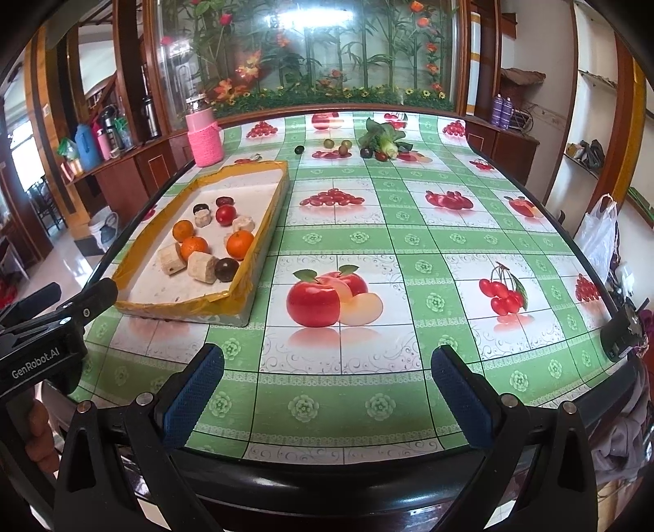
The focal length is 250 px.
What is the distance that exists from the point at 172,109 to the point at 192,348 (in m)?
1.595

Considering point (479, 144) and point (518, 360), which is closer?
point (518, 360)

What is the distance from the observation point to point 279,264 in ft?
0.912

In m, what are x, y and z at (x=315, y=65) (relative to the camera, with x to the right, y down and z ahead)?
(-0.051, -1.142, 1.038)

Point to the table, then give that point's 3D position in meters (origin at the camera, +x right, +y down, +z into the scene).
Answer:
[408, 245], at (0.102, -0.034, 0.294)

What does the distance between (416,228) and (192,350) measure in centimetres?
30.2

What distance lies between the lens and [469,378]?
74 mm

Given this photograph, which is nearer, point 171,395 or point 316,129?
point 171,395

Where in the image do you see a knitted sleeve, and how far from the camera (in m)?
[204, 135], 0.478 m

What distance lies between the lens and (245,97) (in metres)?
1.115

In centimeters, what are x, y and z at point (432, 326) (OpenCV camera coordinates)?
(9.9, 4.9, 21.4)

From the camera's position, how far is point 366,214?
34.1 cm

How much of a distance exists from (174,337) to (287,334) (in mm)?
118

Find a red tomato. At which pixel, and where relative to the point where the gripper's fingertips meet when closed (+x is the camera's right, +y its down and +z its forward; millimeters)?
(225, 214), offset (-138, -117, 193)

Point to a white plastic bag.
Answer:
(599, 240)

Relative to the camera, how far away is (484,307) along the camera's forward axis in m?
0.223

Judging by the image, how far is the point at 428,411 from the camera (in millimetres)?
159

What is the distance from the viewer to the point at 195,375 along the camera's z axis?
78 millimetres

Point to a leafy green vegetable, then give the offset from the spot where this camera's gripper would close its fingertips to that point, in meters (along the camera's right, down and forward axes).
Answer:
[382, 136], offset (0.126, -0.336, 0.358)

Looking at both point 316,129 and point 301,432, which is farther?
point 316,129

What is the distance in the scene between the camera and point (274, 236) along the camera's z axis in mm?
316

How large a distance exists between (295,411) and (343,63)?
5.054ft
